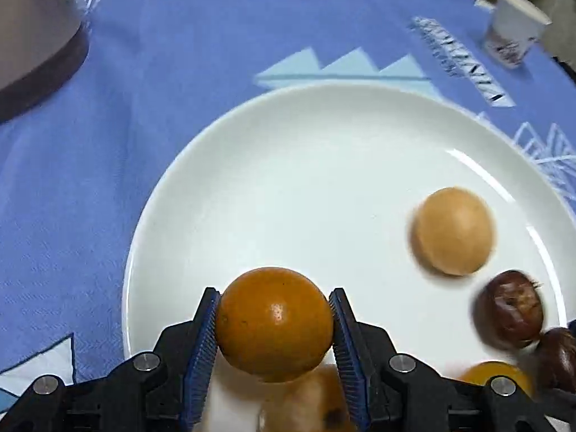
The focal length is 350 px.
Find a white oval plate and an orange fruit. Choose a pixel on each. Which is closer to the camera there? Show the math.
White oval plate: pixel (313, 180), depth ≈ 18.7 cm
Orange fruit: pixel (275, 320), depth ≈ 9.4 cm
Comparison: 9.4 < 18.7
Answer: orange fruit
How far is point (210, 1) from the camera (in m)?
0.32
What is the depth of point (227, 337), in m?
0.10
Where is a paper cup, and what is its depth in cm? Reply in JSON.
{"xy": [519, 23], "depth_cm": 27.7}
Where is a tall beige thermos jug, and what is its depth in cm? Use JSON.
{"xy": [19, 21], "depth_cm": 16.9}
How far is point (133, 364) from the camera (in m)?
0.07
